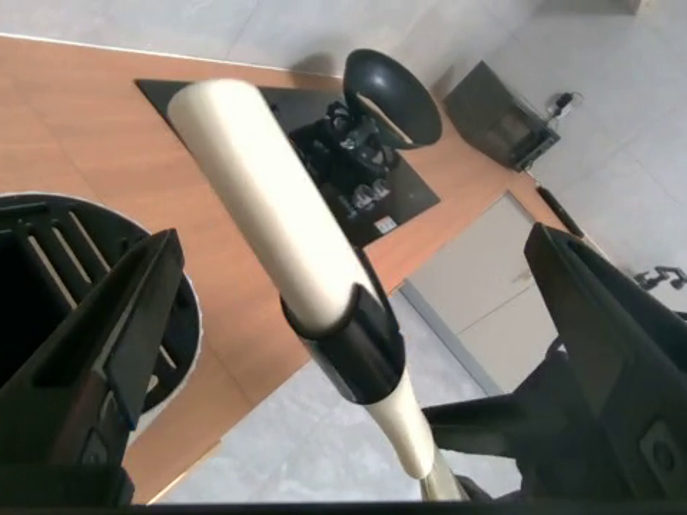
quick q: the dark pan seen at (394,93) under 2 m from the cam? Reply YES or NO.
YES.
Quick one: the surface at (617,67) nearer the lens than the black hob seen at (294,116)? Reply YES or NO.
NO.
Which is farther from the spot the photo was taken from, the surface at (580,95) or the surface at (339,487)?
The surface at (580,95).
